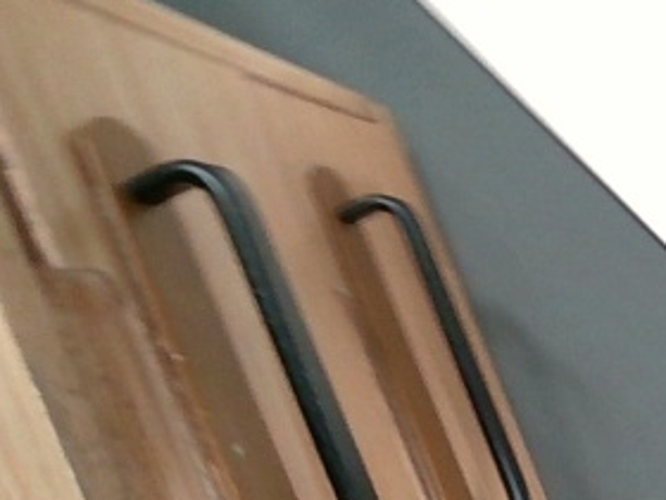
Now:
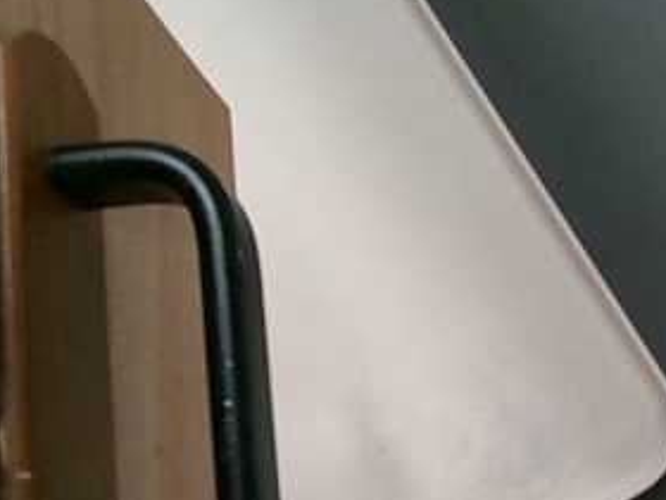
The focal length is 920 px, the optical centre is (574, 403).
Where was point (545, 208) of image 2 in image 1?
out of view
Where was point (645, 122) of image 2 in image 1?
out of view
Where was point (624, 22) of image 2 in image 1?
out of view
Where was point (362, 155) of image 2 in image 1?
out of view
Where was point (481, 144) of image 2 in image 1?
out of view
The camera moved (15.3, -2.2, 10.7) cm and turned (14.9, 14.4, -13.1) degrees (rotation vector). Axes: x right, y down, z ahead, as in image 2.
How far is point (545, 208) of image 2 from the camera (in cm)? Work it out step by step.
In image 1: out of view, so can't triangulate
Depth: about 43.3 cm
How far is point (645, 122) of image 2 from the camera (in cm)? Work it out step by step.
In image 1: out of view, so can't triangulate
Depth: about 43.9 cm
